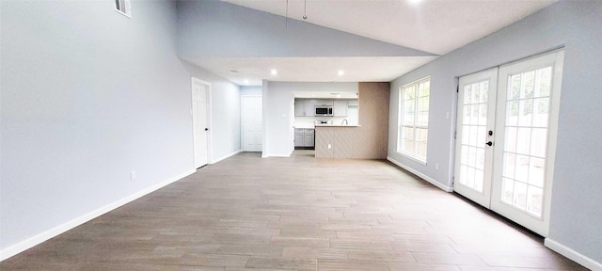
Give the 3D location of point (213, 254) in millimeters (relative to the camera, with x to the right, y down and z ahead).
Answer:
(-756, 1033, 2051)

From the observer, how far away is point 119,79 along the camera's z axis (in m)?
3.14

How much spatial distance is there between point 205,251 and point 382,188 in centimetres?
293

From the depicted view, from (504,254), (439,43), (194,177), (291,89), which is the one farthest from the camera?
(291,89)

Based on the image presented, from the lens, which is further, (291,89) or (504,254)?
(291,89)

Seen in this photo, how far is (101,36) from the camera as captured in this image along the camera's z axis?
113 inches

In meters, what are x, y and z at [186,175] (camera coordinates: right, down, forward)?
(-2.32, 0.81, 4.79)

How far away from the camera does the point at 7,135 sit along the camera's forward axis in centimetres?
200

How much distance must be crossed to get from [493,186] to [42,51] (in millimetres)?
5185

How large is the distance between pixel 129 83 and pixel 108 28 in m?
0.69

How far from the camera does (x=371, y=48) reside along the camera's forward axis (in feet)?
13.5

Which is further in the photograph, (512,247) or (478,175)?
(478,175)

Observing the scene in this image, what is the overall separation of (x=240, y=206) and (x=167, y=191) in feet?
4.85

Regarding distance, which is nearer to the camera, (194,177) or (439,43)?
(439,43)

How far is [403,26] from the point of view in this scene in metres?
3.34

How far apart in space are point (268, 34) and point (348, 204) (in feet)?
10.4

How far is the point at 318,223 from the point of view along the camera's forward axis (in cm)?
267

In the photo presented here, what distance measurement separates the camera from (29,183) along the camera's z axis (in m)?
2.15

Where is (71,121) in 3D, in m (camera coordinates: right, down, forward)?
(-2.46, -0.15, 2.53)

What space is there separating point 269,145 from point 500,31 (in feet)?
18.8

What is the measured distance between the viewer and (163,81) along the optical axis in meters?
4.04

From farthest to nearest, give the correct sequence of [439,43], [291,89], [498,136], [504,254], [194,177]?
[291,89] > [194,177] > [439,43] > [498,136] > [504,254]

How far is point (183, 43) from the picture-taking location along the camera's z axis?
4.39m
